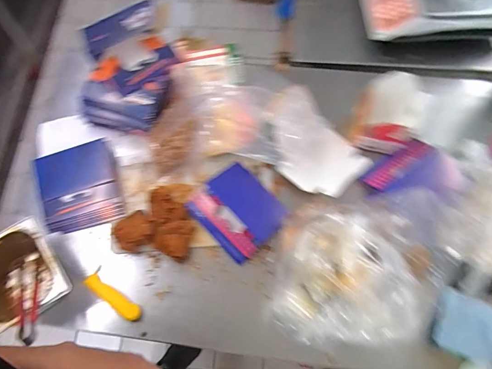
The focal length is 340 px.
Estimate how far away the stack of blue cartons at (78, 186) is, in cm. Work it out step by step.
Edge pixels: (39, 196), (118, 176)
Actual size ~ 18.5 cm
Size in the image = sqrt((118 - 39)**2 + (196 - 176)**2) = 81 px
Distance = focal length * actual size / size in the image = 340 * 18.5 / 81 = 77.7 cm
